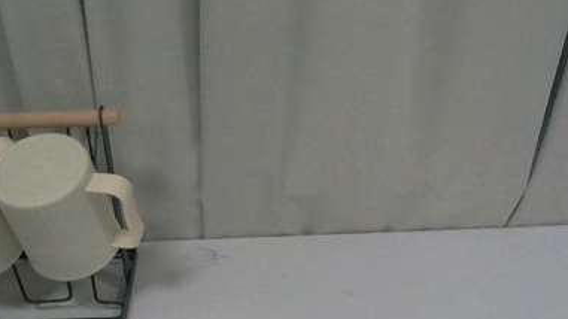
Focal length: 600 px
Prompt: right or left: to end up in the horizontal centre of the frame, which way does the cup at pixel column 52, row 197 move?
Response: right

Prompt: Is the cup at pixel column 52, row 197 small enough across to fit between gripper fingers set to 10cm?
Response: yes

